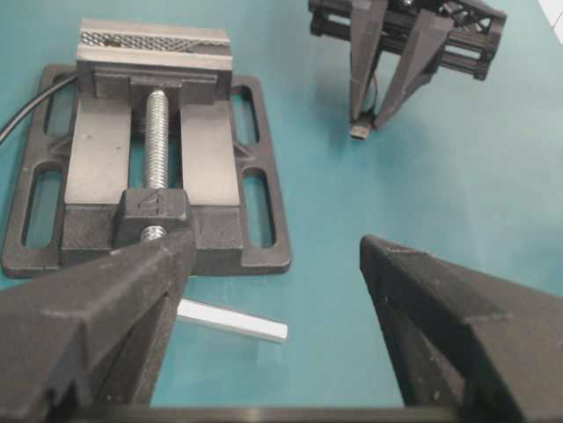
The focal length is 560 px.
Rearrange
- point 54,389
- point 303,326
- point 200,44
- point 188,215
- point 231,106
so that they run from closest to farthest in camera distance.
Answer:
1. point 54,389
2. point 188,215
3. point 303,326
4. point 200,44
5. point 231,106

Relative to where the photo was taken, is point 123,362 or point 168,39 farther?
point 168,39

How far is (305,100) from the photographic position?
1.543 feet

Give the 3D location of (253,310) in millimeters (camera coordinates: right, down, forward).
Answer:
(-11, 61, 332)

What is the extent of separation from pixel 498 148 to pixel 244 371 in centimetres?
30.1

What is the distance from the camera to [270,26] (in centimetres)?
53.6

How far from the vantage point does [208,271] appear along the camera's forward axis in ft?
1.100

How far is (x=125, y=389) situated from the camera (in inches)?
4.75

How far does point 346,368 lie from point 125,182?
17.0 centimetres

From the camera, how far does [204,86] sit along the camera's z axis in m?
0.388

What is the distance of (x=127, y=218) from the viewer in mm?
291

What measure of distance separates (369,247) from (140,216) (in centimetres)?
16.8

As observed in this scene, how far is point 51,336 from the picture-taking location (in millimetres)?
87

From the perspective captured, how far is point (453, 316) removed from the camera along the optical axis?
10.1 cm

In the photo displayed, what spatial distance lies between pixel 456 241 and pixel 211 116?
0.194 m

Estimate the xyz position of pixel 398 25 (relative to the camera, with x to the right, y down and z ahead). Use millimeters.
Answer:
(96, -138, 421)

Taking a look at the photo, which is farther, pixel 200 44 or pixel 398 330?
pixel 200 44

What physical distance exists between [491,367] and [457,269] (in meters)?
0.040

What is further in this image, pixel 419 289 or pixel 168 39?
pixel 168 39

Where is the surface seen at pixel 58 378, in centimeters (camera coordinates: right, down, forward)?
(-3.4, 2.7, 8.8)

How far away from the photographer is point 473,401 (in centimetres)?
9.2

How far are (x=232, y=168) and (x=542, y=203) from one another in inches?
9.85

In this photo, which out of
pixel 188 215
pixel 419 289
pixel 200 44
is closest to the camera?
pixel 419 289
